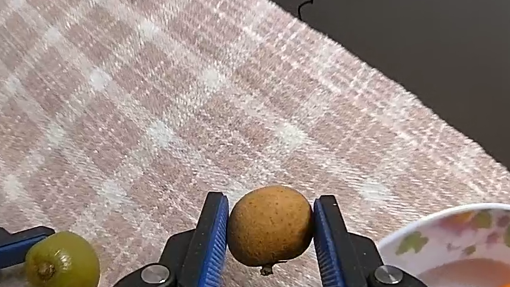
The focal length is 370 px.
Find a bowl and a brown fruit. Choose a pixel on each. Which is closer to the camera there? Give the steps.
Bowl: at (467, 250), depth ≈ 13.7 cm
Brown fruit: at (271, 224), depth ≈ 10.9 cm
Compare the depths: 10.9 < 13.7
Answer: brown fruit
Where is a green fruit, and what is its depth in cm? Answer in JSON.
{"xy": [63, 261], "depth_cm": 12.0}
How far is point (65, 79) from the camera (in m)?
0.181
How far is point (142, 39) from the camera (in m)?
0.191
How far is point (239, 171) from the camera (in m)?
0.170
